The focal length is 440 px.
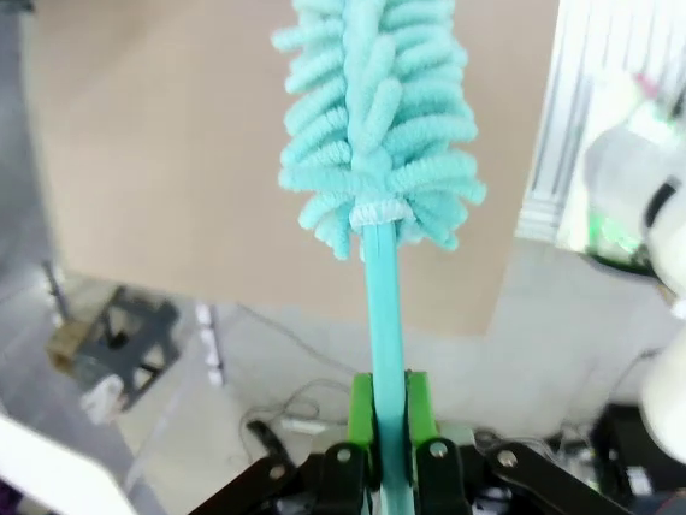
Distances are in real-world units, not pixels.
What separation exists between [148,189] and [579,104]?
0.54m

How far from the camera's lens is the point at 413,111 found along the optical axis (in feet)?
0.39

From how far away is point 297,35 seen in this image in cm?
12.1

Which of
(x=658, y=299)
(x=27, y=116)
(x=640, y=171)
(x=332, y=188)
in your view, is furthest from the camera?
(x=27, y=116)

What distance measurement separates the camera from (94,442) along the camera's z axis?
251.7 cm

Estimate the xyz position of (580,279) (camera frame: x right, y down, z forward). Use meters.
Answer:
(0.807, 0.071, 1.337)

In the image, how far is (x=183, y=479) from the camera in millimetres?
2460

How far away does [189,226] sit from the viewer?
1.637 ft

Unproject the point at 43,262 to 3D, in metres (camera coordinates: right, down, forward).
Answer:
(-1.484, 0.013, 1.815)

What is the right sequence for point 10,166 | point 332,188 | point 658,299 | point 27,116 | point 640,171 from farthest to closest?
point 10,166 > point 27,116 > point 658,299 > point 640,171 > point 332,188

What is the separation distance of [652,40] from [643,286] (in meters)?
1.19

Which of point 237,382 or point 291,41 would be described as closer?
point 291,41

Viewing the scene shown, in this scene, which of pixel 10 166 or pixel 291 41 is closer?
pixel 291 41

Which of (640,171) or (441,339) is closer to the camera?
(640,171)

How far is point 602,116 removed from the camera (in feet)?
1.52

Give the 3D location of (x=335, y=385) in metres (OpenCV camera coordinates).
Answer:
(-0.035, 0.532, 1.767)

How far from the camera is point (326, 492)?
8.8cm

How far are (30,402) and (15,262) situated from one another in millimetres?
1304

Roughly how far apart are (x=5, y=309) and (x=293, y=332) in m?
1.89

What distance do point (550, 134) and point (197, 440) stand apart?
2.32m

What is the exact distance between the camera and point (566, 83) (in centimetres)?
46.7

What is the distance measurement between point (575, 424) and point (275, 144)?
71.07 inches

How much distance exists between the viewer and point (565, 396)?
5.138 feet
